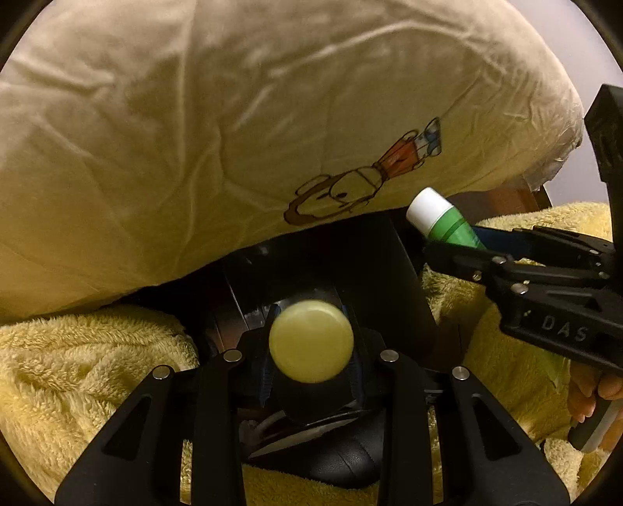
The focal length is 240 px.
Question: depth from camera for the pale yellow round cap
Answer in inches. Just the number.
Answer: 3.1

Question: Is a green tube visible?
Answer: yes

Question: Locate a cream pillow with one point.
Answer: <194, 136>

